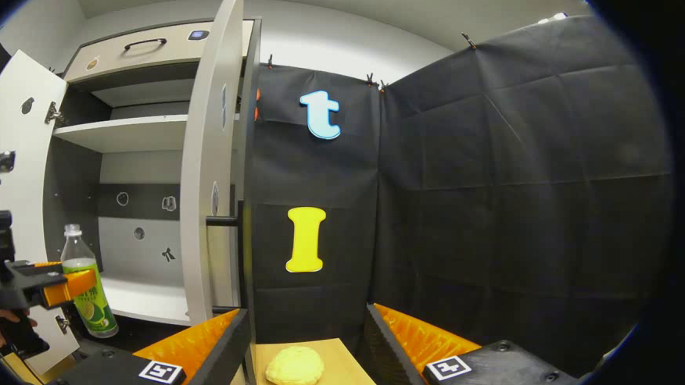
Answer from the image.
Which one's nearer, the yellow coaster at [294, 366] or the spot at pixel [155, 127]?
The spot at pixel [155, 127].
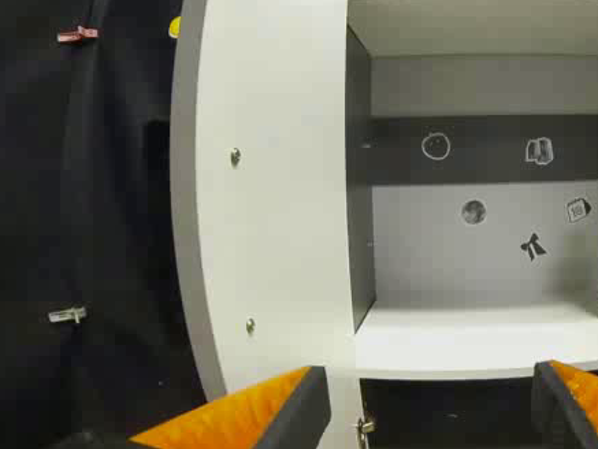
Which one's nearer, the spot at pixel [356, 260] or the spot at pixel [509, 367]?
The spot at pixel [509, 367].
